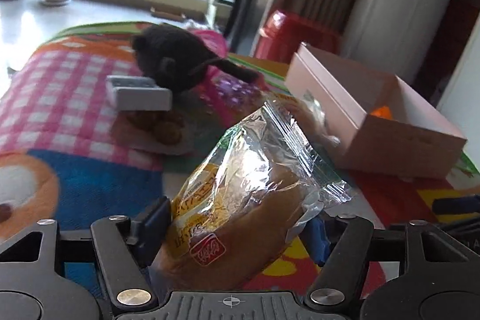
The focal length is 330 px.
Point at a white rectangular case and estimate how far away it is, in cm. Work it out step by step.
Location: (140, 94)
Edge pixels: (112, 93), (172, 93)
Apparent size = 172 - 112 = 60 px
Physical size ≈ 5.0 cm
Distance from the camera = focal length · physical size / apparent size = 330 · 5.0 / 60 = 27.5 cm
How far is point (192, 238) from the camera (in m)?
0.11
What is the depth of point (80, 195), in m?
0.19
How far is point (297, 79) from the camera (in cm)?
44.0
